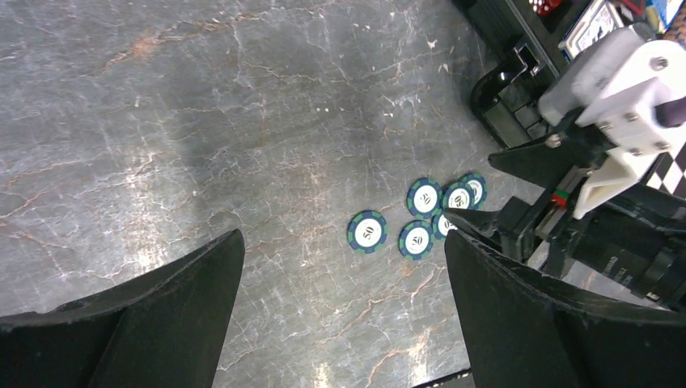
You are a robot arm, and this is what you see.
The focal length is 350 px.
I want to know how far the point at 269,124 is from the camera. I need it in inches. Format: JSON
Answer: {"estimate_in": 10.8}
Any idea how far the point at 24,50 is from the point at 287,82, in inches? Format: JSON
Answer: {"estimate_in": 6.3}
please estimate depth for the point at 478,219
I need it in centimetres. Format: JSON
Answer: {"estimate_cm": 24.5}
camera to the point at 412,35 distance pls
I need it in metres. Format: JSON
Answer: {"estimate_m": 0.307}
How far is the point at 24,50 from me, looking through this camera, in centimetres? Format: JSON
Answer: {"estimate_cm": 21.0}
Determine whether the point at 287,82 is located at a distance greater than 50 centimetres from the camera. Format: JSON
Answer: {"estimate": false}
